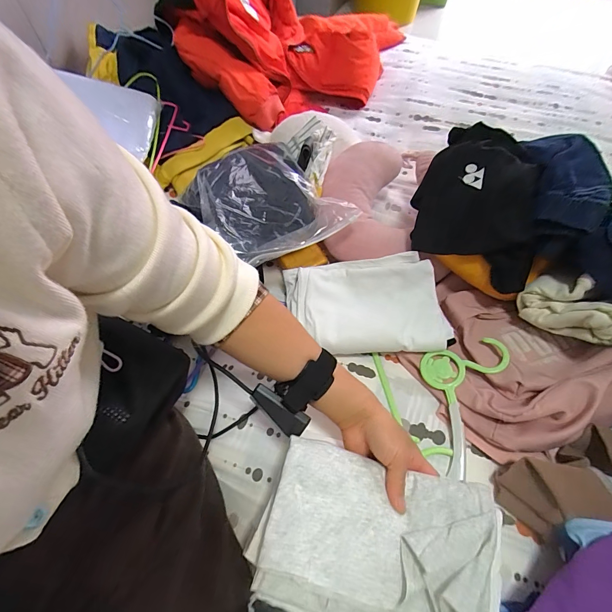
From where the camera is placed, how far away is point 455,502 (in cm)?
32.3

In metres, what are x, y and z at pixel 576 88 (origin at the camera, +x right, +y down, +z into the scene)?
(0.815, -0.655, 1.001)

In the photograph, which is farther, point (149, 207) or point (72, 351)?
point (149, 207)

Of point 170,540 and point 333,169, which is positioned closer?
point 170,540

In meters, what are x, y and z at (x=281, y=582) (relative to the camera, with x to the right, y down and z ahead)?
(-0.021, 0.230, 0.276)

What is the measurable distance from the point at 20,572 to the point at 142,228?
0.263m

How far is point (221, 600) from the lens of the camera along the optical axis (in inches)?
11.90

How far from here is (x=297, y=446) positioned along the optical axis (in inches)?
13.31

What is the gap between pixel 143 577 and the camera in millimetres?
277

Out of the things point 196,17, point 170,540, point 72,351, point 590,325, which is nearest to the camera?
point 72,351

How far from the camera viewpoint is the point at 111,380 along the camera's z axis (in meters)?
0.279

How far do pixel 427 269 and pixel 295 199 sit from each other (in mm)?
231

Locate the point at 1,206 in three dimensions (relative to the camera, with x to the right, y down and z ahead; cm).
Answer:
(-11.4, -3.7, 12.5)

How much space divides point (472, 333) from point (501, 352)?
48 mm

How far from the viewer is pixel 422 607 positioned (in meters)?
0.281

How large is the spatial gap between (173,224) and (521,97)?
1169 mm

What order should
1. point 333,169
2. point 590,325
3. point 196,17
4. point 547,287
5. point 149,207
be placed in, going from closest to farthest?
point 149,207 → point 590,325 → point 547,287 → point 333,169 → point 196,17

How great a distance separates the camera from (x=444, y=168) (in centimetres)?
50.7

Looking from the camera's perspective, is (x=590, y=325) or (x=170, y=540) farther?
(x=590, y=325)

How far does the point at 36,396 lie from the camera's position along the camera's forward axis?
160mm

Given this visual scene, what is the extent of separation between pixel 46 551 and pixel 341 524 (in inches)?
9.28

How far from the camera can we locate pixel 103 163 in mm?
175

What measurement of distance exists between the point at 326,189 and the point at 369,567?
51.2cm
